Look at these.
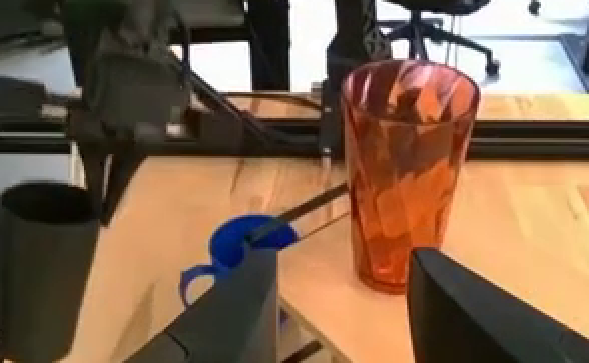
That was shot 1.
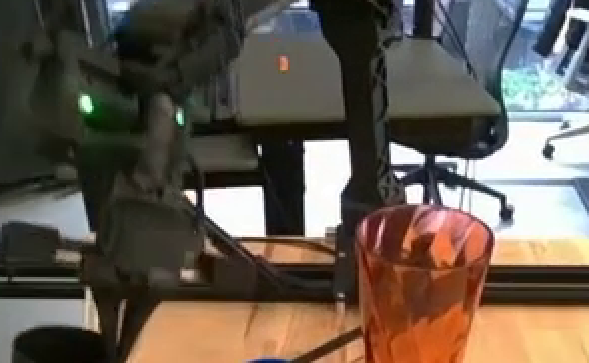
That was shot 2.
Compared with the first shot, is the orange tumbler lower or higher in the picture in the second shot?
lower
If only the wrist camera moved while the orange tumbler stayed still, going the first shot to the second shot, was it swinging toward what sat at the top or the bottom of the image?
the top
